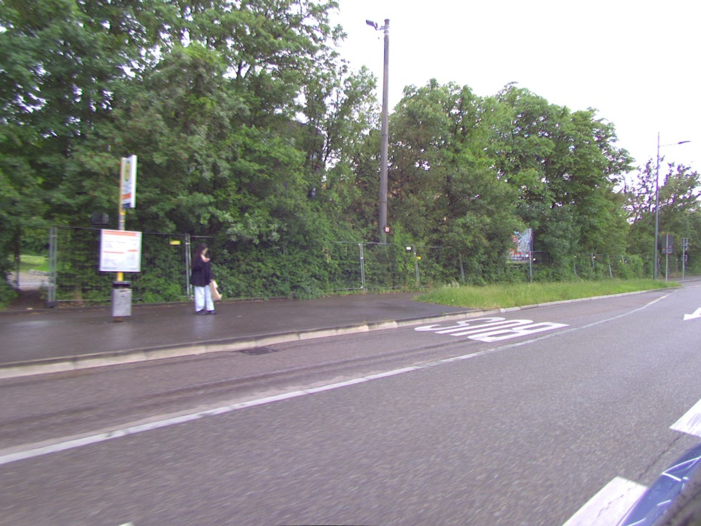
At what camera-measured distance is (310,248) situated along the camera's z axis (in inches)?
619

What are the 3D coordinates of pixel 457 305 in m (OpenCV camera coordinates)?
(3.33, 1.29, 13.84)

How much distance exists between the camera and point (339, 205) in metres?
20.1

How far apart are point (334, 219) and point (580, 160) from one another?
20.9 metres

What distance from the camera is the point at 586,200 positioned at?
32.1m

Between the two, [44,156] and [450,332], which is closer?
[450,332]

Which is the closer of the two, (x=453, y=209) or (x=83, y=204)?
(x=83, y=204)

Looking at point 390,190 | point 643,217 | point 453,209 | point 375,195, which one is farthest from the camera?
point 643,217

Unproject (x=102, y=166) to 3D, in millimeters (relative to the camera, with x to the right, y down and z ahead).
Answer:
(-5587, -2093, 9459)

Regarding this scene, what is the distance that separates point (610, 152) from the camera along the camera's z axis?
33114mm

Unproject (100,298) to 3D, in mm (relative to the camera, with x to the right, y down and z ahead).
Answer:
(-6568, 901, 11097)

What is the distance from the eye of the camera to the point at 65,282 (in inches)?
422

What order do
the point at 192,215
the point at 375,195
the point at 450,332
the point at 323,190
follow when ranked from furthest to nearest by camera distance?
1. the point at 375,195
2. the point at 323,190
3. the point at 192,215
4. the point at 450,332

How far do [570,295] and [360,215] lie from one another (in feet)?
30.3

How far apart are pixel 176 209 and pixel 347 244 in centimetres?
682

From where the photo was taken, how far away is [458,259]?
22101mm

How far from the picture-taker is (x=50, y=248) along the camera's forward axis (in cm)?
1066

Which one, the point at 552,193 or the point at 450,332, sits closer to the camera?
the point at 450,332

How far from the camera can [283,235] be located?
47.7ft

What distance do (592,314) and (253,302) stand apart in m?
10.3

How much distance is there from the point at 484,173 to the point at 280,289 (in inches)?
542

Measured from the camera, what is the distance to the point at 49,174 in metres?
11.0

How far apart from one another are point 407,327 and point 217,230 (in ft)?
21.8
